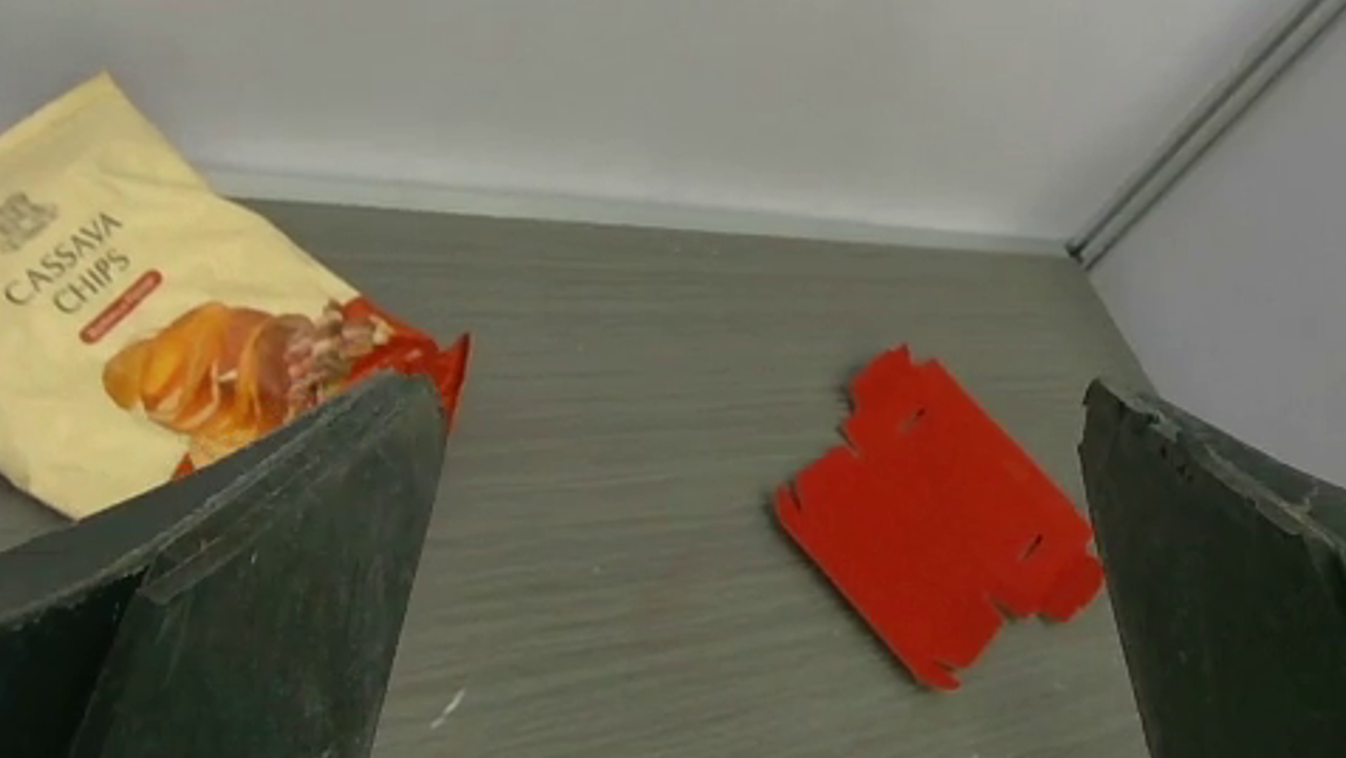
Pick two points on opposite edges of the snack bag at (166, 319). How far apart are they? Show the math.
Real size ≈ 17.5 cm
Edge pixels: (37, 497), (247, 209)
Size in the image = sqrt((247 - 37)^2 + (497 - 209)^2) = 356 px
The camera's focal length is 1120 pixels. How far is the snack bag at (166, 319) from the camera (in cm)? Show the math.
Distance from the camera = focal length * real size / size in the image = 1120 * 17.5 / 356 = 55.1 cm
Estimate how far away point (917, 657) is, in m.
0.673
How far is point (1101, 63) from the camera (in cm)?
91.7
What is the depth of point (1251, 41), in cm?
96.0
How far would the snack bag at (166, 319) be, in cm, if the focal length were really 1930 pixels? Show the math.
Distance from the camera = focal length * real size / size in the image = 1930 * 17.5 / 356 = 94.9 cm
